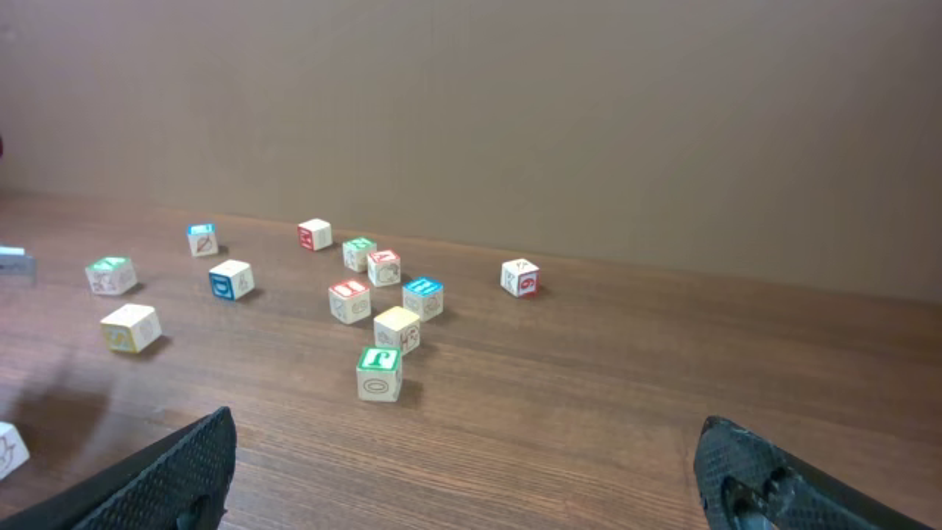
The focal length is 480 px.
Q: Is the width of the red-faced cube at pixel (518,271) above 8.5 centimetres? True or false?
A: false
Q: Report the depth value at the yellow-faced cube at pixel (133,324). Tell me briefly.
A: 40.2 centimetres, roughly.
